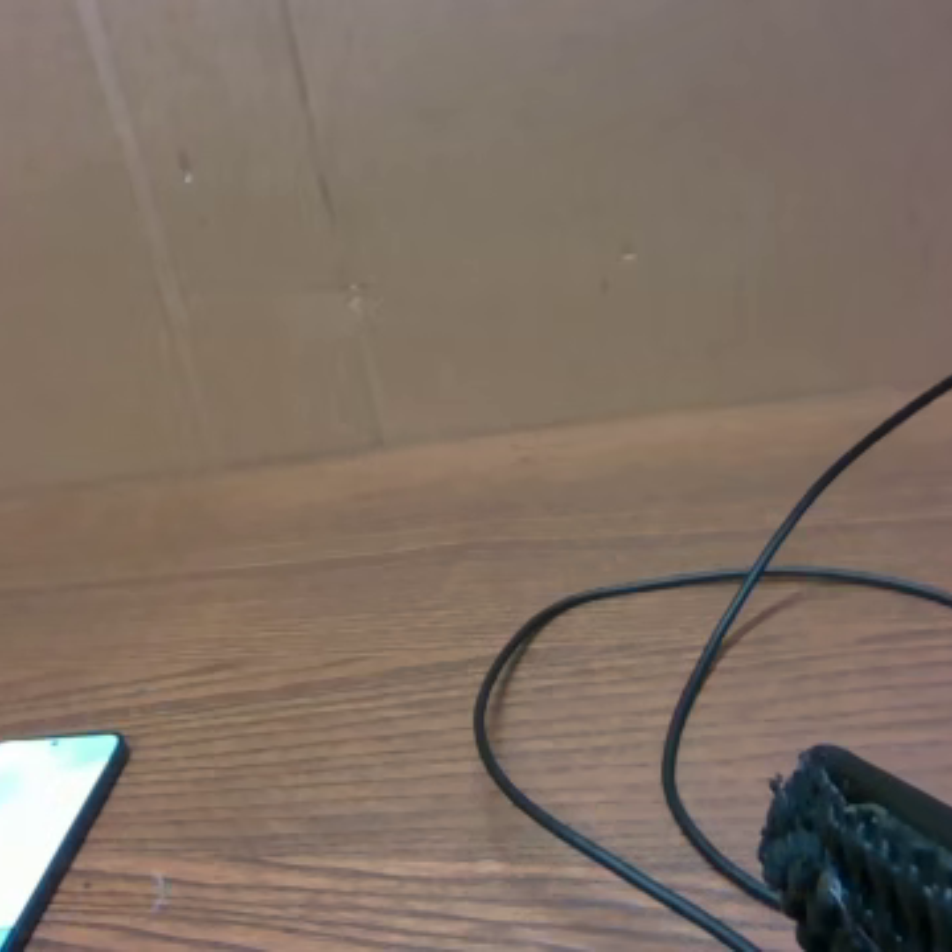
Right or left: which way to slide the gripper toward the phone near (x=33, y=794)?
Left.
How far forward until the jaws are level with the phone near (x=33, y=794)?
The phone near (x=33, y=794) is 0.21 metres ahead.
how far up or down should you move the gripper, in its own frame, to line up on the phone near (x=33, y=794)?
I'd say 0.22 metres down.
